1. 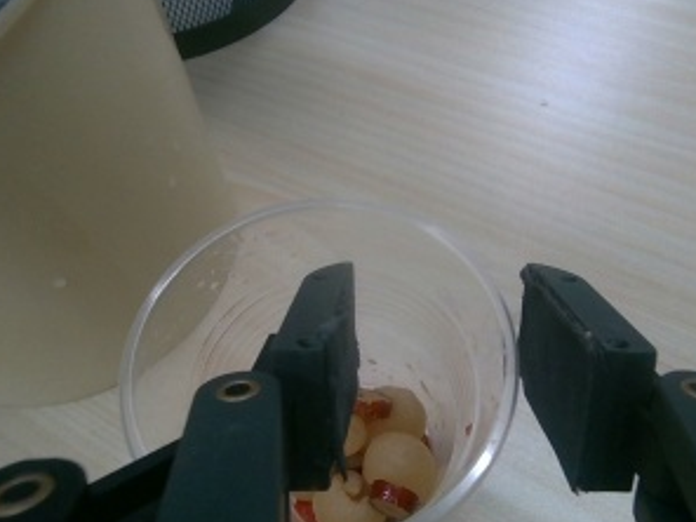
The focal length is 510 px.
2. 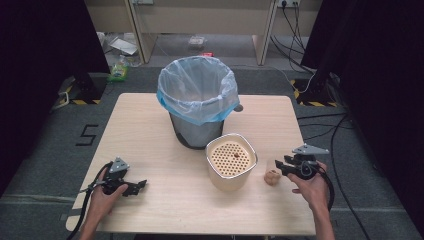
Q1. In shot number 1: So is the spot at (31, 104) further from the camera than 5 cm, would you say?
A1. Yes.

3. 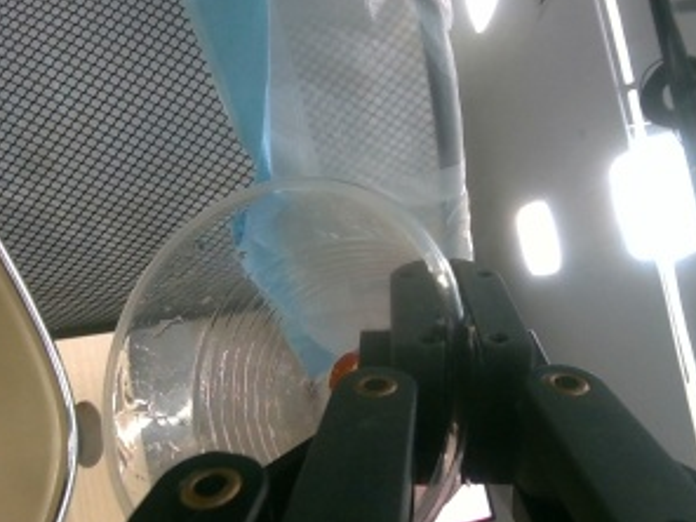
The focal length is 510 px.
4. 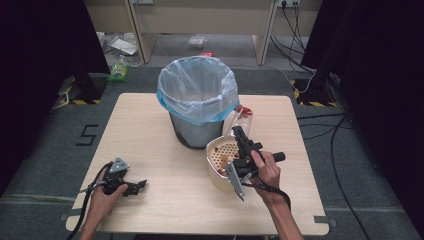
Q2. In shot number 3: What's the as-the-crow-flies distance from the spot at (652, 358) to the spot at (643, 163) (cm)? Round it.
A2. Around 101 cm, point to point.

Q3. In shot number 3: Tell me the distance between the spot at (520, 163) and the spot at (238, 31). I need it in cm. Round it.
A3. It's about 280 cm.

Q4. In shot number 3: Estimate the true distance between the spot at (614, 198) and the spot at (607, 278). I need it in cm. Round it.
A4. 42 cm or so.

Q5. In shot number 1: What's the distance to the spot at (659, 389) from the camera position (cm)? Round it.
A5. 6 cm or so.

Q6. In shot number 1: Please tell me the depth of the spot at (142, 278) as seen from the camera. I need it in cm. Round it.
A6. Its depth is about 17 cm.

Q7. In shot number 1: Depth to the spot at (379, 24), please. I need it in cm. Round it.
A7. Roughly 30 cm from the viewpoint.

